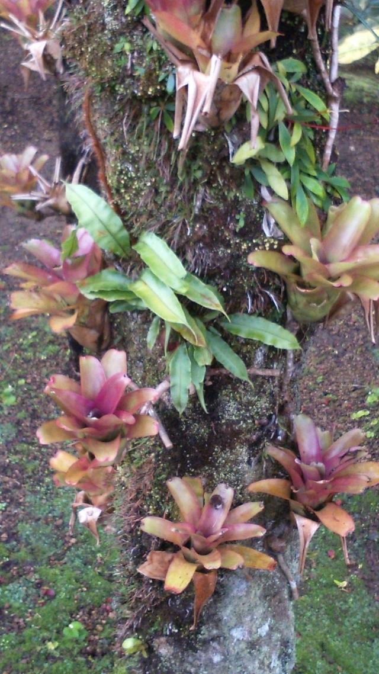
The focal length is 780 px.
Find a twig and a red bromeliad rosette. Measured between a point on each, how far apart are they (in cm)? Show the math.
Twig: pixel (334, 89), depth ≈ 188.7 cm
Red bromeliad rosette: pixel (203, 539), depth ≈ 182.4 cm
Difference across the image ≈ 111.3 cm
Depth difference = 188.7 - 182.4 = 6.3 cm
Total distance = sqrt(difference across the image^2 + depth difference^2) = sqrt(111.3^2 + 6.3^2) = 111.5 cm
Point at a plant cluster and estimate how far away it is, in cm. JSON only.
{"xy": [167, 302], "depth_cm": 177.1}
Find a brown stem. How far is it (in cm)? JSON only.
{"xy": [98, 150], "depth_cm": 194.7}
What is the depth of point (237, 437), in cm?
204.7
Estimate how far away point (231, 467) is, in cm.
205.2
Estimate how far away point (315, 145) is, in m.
1.900
